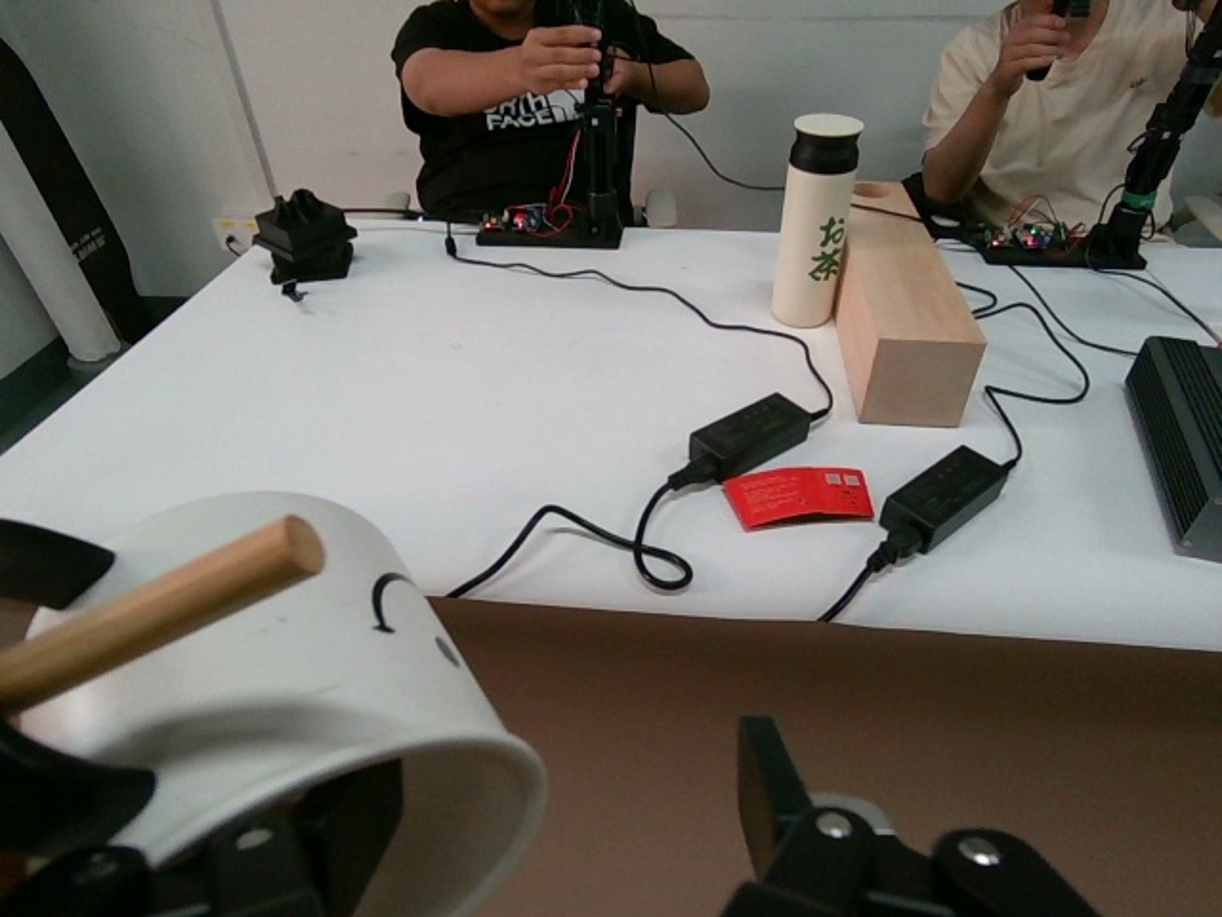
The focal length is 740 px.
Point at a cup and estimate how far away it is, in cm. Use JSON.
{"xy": [821, 176], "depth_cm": 73.0}
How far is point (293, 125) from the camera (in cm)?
183.6
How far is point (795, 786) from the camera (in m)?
0.124
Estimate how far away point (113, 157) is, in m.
1.931
